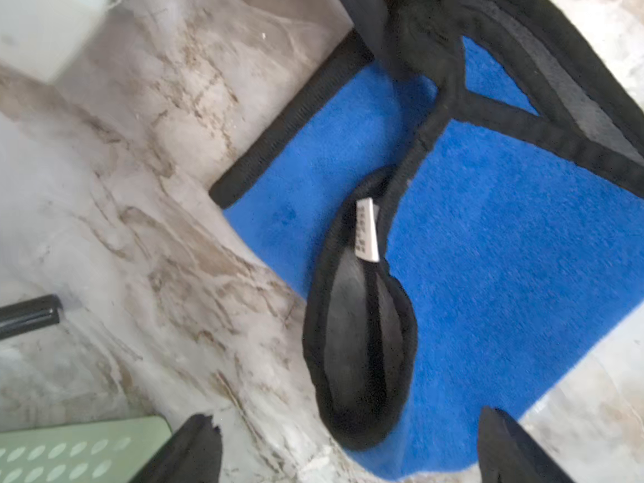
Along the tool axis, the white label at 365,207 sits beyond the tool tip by 7.5 centimeters.
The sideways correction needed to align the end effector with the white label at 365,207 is 0.6 centimeters right.
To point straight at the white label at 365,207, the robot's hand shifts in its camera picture up.
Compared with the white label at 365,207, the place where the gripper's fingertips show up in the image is lower.
